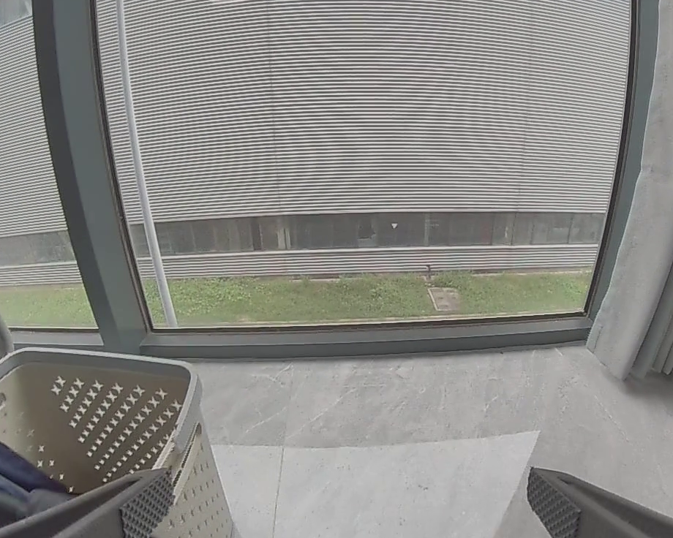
For the point at (638, 83) and the point at (607, 462), how much farther from the camera is the first?
(a) 7.0 cm
(b) 3.2 cm
(c) 15.3 cm
(d) 1.4 cm
c
Checking: how far is the point at (62, 71) from my camera right now?
(a) 112.4 cm
(b) 69.2 cm
b
What is the direct line distance between the point at (344, 105) and the point at (55, 50)?
(a) 228.9 cm
(b) 125.7 cm
(c) 37.9 cm
(d) 69.0 cm
d
What's the range from the camera to the point at (344, 105)?
(a) 48.9 cm
(b) 89.7 cm
b
How far is the point at (209, 422) from me, looking through this camera?
(a) 85.2 cm
(b) 162.4 cm
a
What is the distance between the camera and the point at (223, 91)?
(a) 87.0 cm
(b) 174.4 cm
a
Find the real distance, not the image one, between the point at (638, 83) and the point at (607, 462).
(a) 98.4 cm
(b) 170.5 cm
(c) 56.8 cm
(d) 295.4 cm
a
Is the point at (55, 50) more distant from the camera than 30 cm?
(a) No
(b) Yes
b
